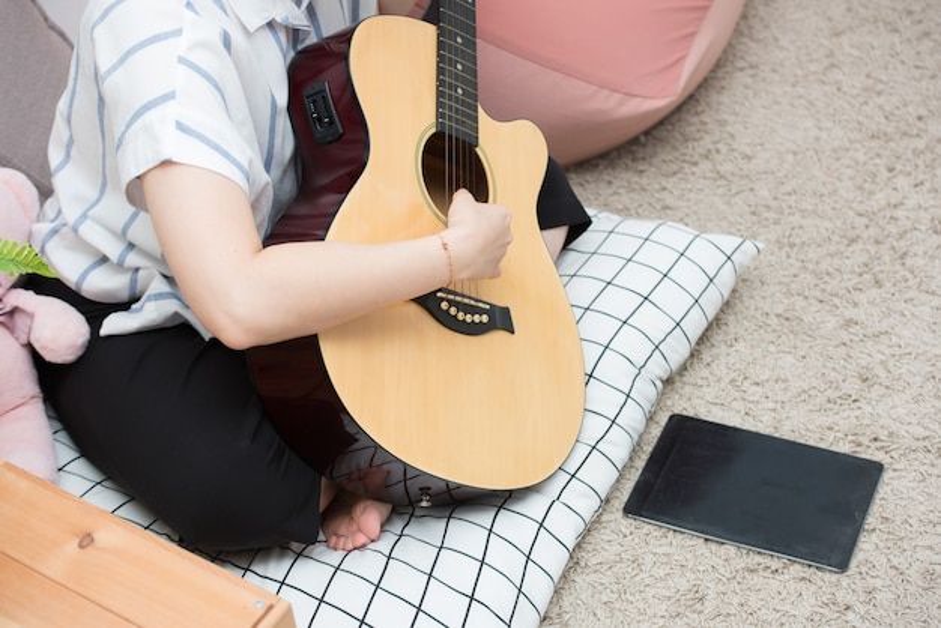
Now find how far the black tablet @ x=756, y=490 is from the guitar body @ x=403, y=346.
About 1.4 ft
Would pixel x=786, y=446 be farther from the viewpoint than the guitar body?
Yes
What's the range from the camera to pixel x=908, y=260?
About 6.2 ft
Depth check: which is nearer the camera, pixel x=821, y=451 or pixel x=83, y=72?
Pixel x=83, y=72
depth from camera for the black tablet
About 5.3 ft
How far is pixel x=908, y=260 to pixel x=83, y=72?
About 3.3 ft
